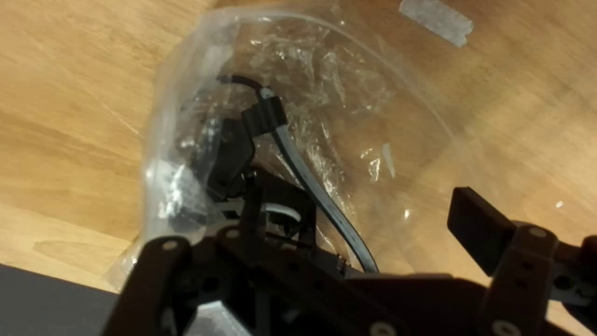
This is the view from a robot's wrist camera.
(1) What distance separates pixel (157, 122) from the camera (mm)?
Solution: 198 millimetres
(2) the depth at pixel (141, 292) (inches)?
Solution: 3.4 inches
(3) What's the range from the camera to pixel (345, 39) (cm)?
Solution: 18.1 centimetres
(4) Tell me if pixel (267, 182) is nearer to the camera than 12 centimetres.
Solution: no
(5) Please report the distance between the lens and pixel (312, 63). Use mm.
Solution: 187 millimetres
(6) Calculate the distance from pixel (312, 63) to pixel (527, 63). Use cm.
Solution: 12.0 centimetres
